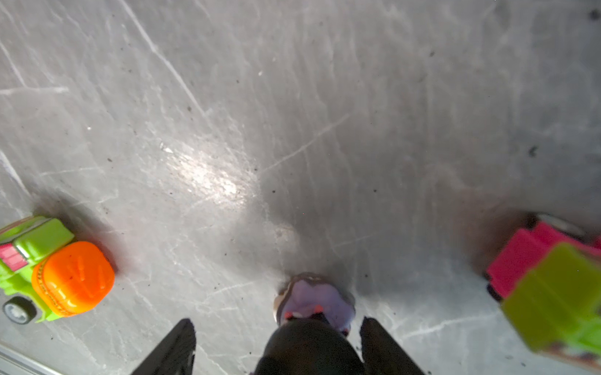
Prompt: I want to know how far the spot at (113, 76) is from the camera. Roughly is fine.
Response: 9 centimeters

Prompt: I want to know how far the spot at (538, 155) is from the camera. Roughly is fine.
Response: 8 centimeters

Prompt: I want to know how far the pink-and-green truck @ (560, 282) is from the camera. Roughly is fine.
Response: 7 centimeters

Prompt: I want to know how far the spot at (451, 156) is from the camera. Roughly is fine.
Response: 9 centimeters

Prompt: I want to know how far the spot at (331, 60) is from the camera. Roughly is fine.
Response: 8 centimeters

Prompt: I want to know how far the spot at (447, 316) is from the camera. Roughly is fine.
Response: 11 centimeters

